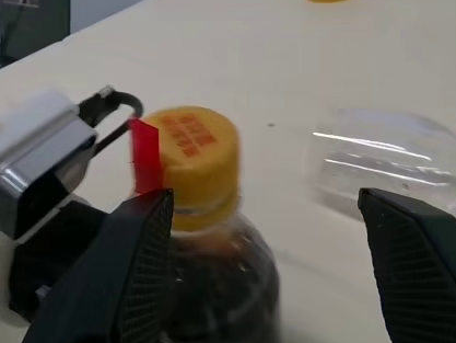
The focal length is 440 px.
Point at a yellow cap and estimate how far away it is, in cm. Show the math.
Position in the image: (199, 139)
Edges: (185, 106), (216, 221)
Size in the image = sqrt((216 - 185)^2 + (221 - 106)^2) = 119 px
Real size ≈ 3.4 cm
Distance from the camera = focal length * real size / size in the image = 440 * 3.4 / 119 = 12.6 cm
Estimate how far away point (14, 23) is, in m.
1.067
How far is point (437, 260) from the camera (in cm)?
6.9
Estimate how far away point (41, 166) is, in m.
0.150
